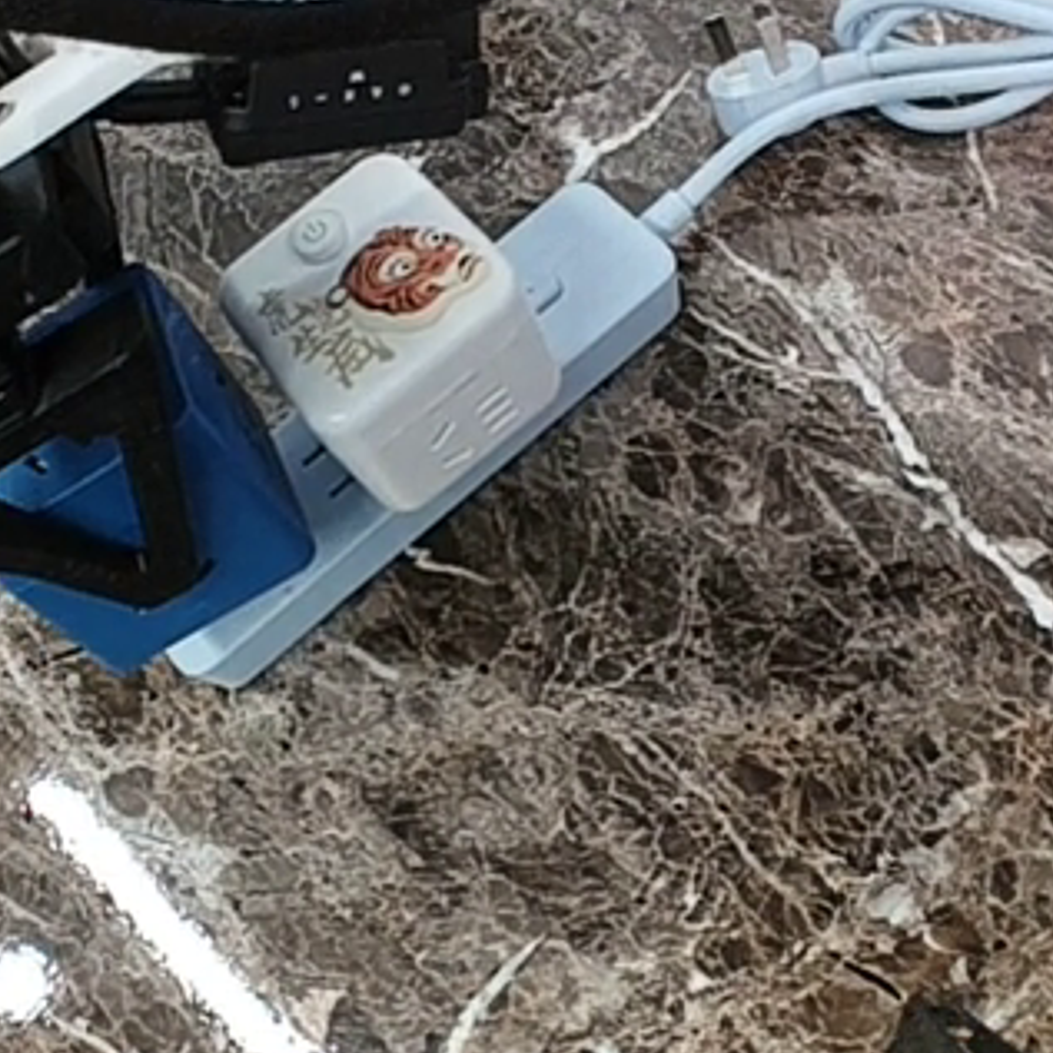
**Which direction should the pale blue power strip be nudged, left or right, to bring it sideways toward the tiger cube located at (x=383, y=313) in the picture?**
left

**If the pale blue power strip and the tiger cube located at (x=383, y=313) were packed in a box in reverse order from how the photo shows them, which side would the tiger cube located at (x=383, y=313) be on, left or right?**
right

